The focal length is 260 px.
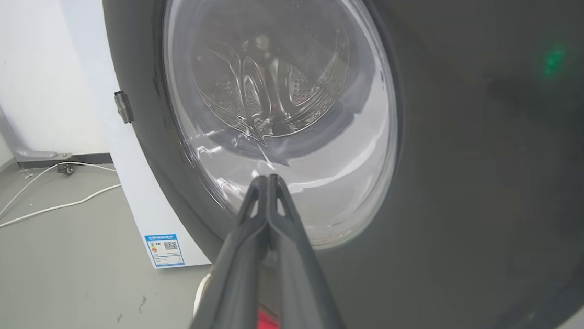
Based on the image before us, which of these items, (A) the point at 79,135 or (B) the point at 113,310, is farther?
(A) the point at 79,135

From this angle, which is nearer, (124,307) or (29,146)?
(124,307)

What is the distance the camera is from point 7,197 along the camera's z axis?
845 millimetres

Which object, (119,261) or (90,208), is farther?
(90,208)

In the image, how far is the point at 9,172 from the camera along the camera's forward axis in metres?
0.930

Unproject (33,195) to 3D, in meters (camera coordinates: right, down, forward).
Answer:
(-0.949, 0.113, 0.867)

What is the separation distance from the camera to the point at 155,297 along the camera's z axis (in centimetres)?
57.8

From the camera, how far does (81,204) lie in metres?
0.843

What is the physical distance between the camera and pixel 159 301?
1.868ft

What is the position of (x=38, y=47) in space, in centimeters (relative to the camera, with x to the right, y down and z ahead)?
(-84.6, -39.2, 78.1)

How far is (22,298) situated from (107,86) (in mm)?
603

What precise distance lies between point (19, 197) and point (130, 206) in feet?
2.477

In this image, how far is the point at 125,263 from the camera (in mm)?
652

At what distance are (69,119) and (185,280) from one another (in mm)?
819

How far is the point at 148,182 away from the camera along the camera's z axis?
47.6 centimetres

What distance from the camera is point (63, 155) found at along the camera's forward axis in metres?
0.982

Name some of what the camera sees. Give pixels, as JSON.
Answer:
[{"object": "washing machine door", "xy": [282, 88]}]

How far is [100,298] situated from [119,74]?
1.764 ft
